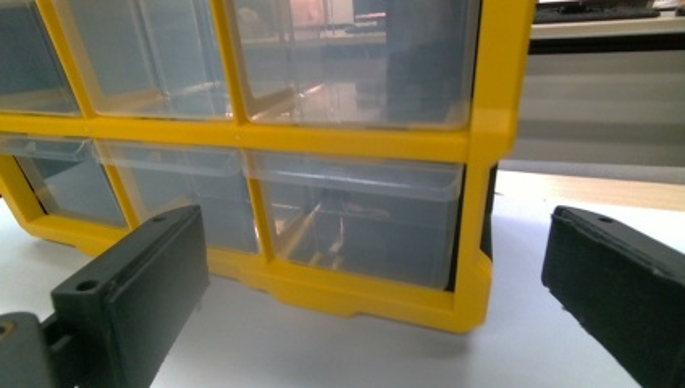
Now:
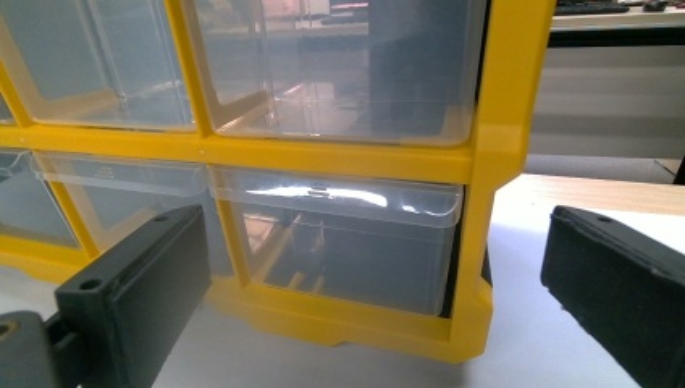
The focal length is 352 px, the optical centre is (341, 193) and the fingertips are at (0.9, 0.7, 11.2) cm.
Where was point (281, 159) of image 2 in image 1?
[306, 142]
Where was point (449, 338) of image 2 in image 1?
[453, 307]
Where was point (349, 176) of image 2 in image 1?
[364, 158]
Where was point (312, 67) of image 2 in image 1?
[335, 70]
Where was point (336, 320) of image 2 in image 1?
[352, 293]
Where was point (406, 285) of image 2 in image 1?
[414, 259]
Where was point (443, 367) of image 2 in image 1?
[449, 339]
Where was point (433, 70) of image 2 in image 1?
[436, 66]
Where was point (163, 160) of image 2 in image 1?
[204, 146]
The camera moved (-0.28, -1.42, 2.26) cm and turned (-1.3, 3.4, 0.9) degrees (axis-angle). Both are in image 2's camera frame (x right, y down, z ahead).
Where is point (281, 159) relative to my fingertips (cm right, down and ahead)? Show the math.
In image 1: (306, 142)
Lens distortion: small
Without the rotation = (306, 142) rotated by (1.3, -3.4, -0.9) degrees = (284, 134)
Parallax in y = 134 - 159 = -25 px
Pixels from centre = 134 - 193 = -59 px
Depth = (focal length * move down - pixels from centre * move ahead) / parallax = (352 * (-1.42) - (-59) * 2.26) / (-25) = (-499.84 - (-133.34)) / (-25) = -366.5 / (-25) = 14.7 cm
Right of the camera = (x - centre x) * depth / focal length = (281 - 341) * 14.7 / 352 = -2.5 cm
Down from the camera = (y - centre y) * depth / focal length = (159 - 193) * 14.7 / 352 = -1.4 cm
From the fingertips = (right, down, depth) - fingertips = (-2.5, -1.4, 14.7) - (0.9, 0.7, 11.2) = (-3.4, -2.1, 3.5) cm
Between the fingers? no
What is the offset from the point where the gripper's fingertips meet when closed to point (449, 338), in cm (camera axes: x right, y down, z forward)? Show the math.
In image 1: (453, 307)
Lens distortion: small
Without the rotation = (453, 307) rotated by (1.3, -3.4, -0.9) degrees = (431, 295)
Parallax in y = 295 - 338 = -43 px
Pixels from centre = 295 - 193 = 102 px
Depth = (focal length * move down - pixels from centre * move ahead) / parallax = (352 * (-1.42) - 102 * 2.26) / (-43) = (-499.84 - 230.52) / (-43) = -730.36 / (-43) = 17.0 cm
Right of the camera = (x - centre x) * depth / focal length = (449 - 341) * 17.0 / 352 = 5.2 cm
Down from the camera = (y - centre y) * depth / focal length = (338 - 193) * 17.0 / 352 = 7.0 cm
From the fingertips = (right, down, depth) - fingertips = (5.2, 7.0, 17.0) - (0.9, 0.7, 11.2) = (4.3, 6.3, 5.8) cm
Between the fingers? no
